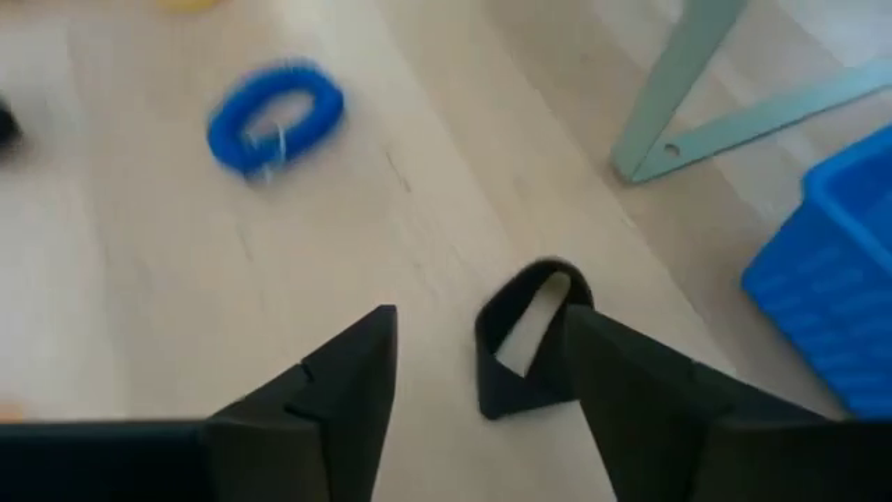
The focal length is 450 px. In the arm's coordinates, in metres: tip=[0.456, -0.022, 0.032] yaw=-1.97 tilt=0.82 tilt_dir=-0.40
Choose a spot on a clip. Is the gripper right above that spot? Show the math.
Clip: pixel (527, 342)
Spot straight below the gripper: (477, 361)
Gap right in the picture ≈ 0.018 m
Gap up in the picture ≈ 0.007 m
Picture right, in the arm's axes = (cos(yaw), sin(yaw)) = (cos(-1.97), sin(-1.97)) = (-0.389, -0.921)
Picture up, in the arm's axes = (-sin(yaw), cos(yaw)) = (0.921, -0.389)
Move = gap right · picture right + gap up · picture up = 0.018 · (-0.389, -0.921) + 0.007 · (0.921, -0.389) = (-0.001, -0.019) m
Target = tip + move = (0.456, -0.022) + (-0.001, -0.019) = (0.455, -0.041) m
Distance to move = √((-0.001)² + (-0.019)²) = 0.019 m
Lined up (within 0.02 m)? 0.019 < 0.02, so yes
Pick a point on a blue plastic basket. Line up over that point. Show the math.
Blue plastic basket: pixel (836, 272)
Spot straight below the gripper: (477, 361)
Gap right in the picture ≈ 0.093 m
Gap up in the picture ≈ 0.014 m
Picture right, in the arm's axes = (cos(yaw), sin(yaw)) = (cos(-1.97), sin(-1.97)) = (-0.389, -0.921)
Picture up, in the arm's axes = (-sin(yaw), cos(yaw)) = (0.921, -0.389)
Move = gap right · picture right + gap up · picture up = 0.093 · (-0.389, -0.921) + 0.014 · (0.921, -0.389) = (-0.023, -0.091) m
Target = tip + move = (0.456, -0.022) + (-0.023, -0.091) = (0.433, -0.113) m
Distance to move = √((-0.023)² + (-0.091)²) = 0.094 m
Lined up to begin with (within 0.02 m)? 0.094 ≥ 0.02, so no
